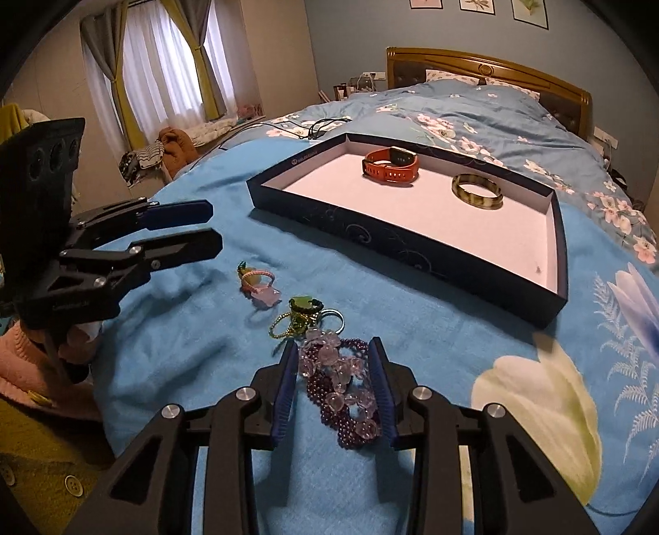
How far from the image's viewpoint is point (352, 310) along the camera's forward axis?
159mm

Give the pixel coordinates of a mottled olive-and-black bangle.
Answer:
(477, 192)

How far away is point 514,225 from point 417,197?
0.346 ft

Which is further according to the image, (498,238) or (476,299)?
(498,238)

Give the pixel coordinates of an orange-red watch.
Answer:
(391, 166)

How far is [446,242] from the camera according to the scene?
190 mm

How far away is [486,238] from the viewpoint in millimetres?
188

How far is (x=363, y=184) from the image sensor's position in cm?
26.6

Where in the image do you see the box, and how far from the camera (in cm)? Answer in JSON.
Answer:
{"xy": [412, 247], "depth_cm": 16.2}

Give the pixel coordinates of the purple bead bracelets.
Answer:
(339, 387)

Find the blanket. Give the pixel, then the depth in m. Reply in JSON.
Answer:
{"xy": [173, 346], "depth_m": 0.154}

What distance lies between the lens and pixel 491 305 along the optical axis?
0.145m

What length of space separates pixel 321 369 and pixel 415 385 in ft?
0.189

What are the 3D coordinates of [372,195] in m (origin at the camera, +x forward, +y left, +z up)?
(0.247, -0.043, 0.092)

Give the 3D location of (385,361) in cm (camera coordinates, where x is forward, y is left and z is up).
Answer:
(9.9, -2.2, -3.1)

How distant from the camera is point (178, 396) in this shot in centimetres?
12.9

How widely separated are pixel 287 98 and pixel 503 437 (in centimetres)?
291.1

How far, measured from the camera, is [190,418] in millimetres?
68

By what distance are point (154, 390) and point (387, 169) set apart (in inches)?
11.62

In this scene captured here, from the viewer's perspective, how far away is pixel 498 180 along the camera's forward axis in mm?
231

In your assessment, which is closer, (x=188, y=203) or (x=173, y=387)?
(x=173, y=387)

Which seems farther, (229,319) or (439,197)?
(439,197)
